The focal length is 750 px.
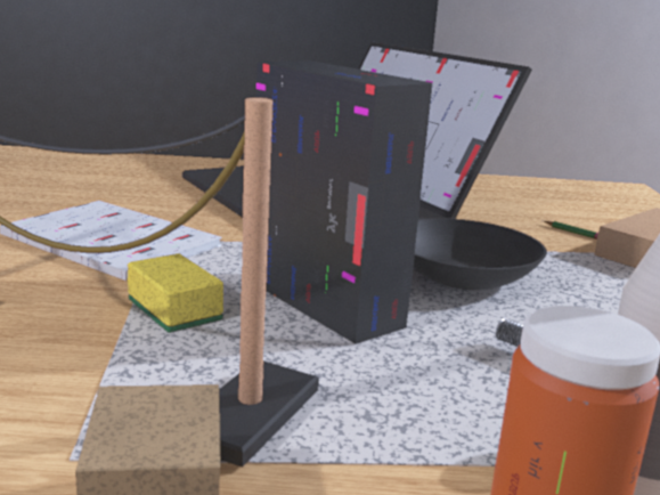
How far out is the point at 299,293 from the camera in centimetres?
69.7

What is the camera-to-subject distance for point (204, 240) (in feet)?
2.78

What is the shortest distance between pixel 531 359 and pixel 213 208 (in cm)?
71.1

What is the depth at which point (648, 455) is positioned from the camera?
1.388 ft

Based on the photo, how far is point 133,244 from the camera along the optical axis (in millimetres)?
526

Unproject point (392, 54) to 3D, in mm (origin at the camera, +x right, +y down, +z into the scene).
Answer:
(99, -306, 1188)

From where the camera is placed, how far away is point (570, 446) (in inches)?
13.43

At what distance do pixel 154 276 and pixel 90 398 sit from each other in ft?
0.49

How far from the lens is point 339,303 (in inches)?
25.70

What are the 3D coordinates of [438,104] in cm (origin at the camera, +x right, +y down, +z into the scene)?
(15.3, -20.3, 106.7)

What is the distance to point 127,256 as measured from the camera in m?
0.78

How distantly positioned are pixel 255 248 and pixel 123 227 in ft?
1.45

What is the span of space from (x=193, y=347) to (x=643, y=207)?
801mm

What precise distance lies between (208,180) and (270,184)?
405mm

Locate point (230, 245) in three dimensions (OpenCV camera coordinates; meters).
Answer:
(-0.115, -0.002, 0.864)

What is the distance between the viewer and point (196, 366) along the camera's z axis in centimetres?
59.1

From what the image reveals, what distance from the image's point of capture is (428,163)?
1.04 meters
